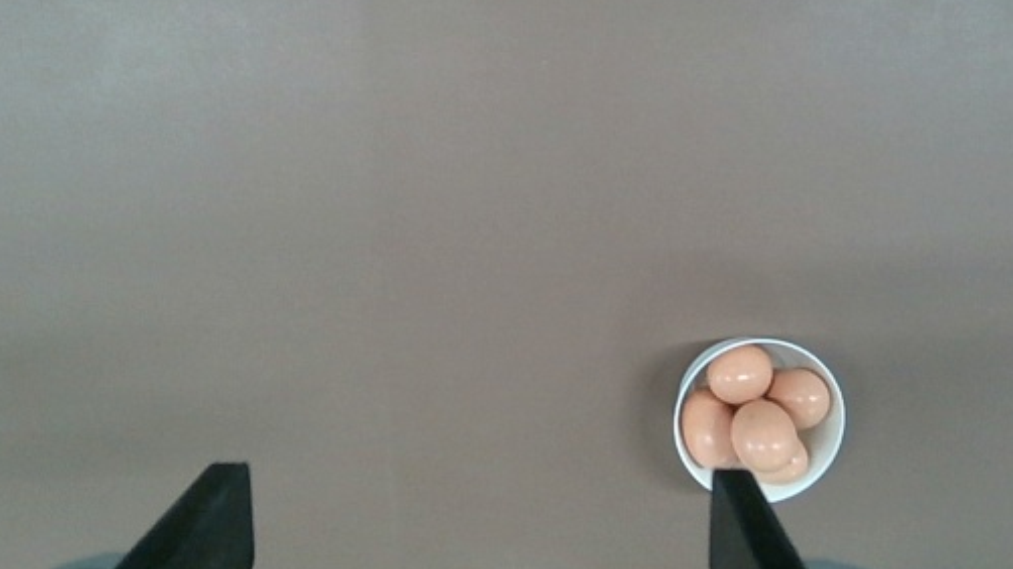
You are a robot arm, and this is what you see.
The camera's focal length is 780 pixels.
Grasp planning: width of the brown egg at (739, 378)? Answer: 4.6 cm
If I'm looking through this camera, how far away is the brown egg at (739, 378)? Answer: 52.9 cm
What's the distance to the bowl from the camera position? Answer: 54.2 cm
Measure how far the bowl at (824, 440) and the brown egg at (739, 378) are from each other. Answer: 7.9 cm
